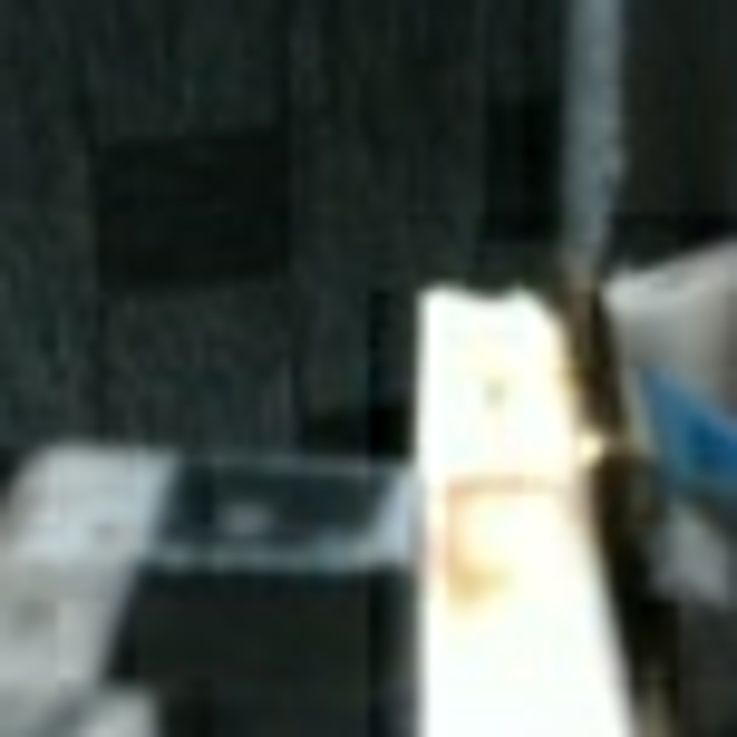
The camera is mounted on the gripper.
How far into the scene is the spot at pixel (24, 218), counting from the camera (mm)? 258 mm
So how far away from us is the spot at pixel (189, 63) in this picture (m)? 0.253 m
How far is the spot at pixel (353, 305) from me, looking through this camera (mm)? 283 mm
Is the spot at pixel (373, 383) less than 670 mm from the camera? Yes
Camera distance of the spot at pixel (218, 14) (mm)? 251 mm
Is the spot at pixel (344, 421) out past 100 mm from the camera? Yes
